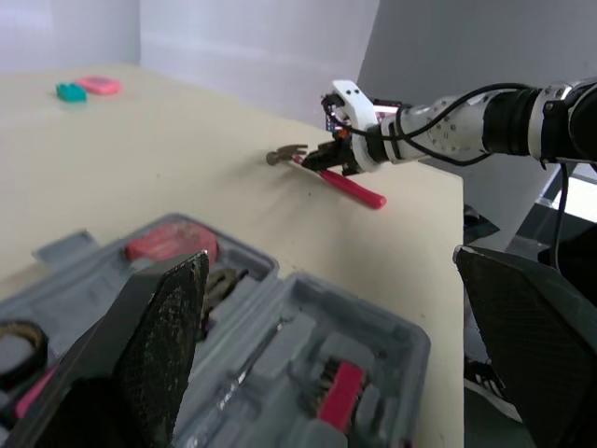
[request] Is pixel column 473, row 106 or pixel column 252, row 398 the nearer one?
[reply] pixel column 252, row 398
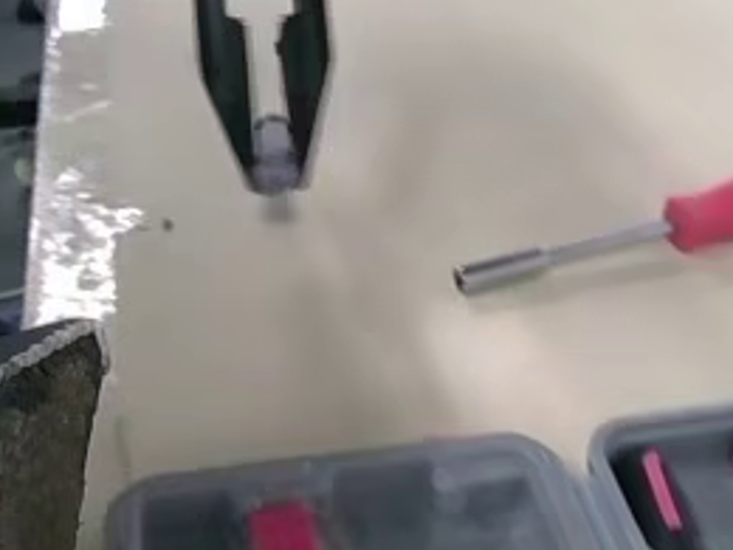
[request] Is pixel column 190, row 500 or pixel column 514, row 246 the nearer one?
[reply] pixel column 190, row 500
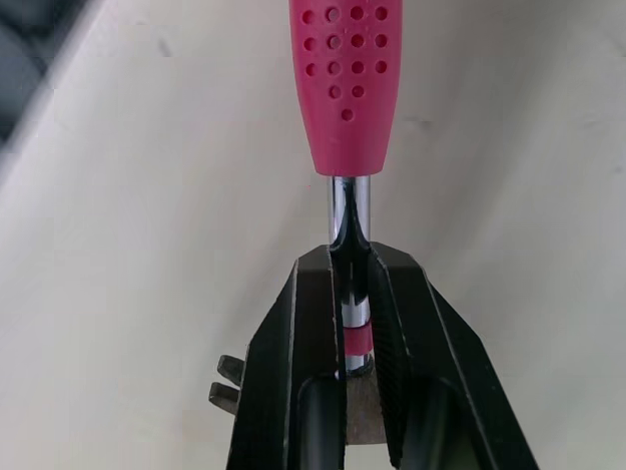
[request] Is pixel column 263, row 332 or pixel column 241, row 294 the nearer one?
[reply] pixel column 263, row 332
